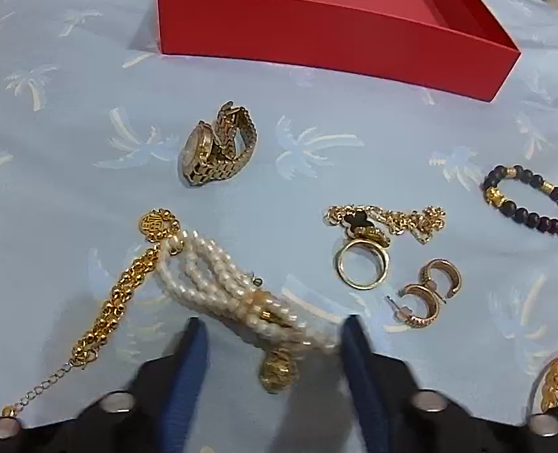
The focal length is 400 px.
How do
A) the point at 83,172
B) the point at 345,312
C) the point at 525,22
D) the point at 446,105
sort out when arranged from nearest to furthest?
the point at 345,312, the point at 83,172, the point at 446,105, the point at 525,22

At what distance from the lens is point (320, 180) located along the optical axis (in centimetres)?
17.9

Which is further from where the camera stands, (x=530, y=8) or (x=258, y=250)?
(x=530, y=8)

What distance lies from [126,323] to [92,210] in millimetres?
53

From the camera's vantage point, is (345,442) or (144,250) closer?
(345,442)

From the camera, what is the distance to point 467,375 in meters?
0.129

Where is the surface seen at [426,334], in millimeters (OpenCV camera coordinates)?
(55, 41, 138)

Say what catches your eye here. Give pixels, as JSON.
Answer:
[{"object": "dark beaded bracelet", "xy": [534, 201]}, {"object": "fine gold chain", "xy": [391, 220]}, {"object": "gold link chain", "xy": [121, 301]}, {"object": "plain gold ring", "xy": [361, 264]}, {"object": "gold metal-band watch", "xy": [218, 145]}, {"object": "multi-strand pearl bracelet", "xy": [235, 298]}]

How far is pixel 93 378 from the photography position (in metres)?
0.111

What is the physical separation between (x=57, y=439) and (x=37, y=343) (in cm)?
5.8

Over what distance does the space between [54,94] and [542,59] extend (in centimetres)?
44.5

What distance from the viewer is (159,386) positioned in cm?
8.4

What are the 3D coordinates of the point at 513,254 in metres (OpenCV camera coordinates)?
(0.114, 0.014, 0.170)

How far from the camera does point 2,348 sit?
0.109 m

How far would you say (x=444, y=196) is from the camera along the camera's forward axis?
0.610ft

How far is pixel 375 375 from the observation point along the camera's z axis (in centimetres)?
9.0

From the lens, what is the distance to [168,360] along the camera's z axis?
0.096 m

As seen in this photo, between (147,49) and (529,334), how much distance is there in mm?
267
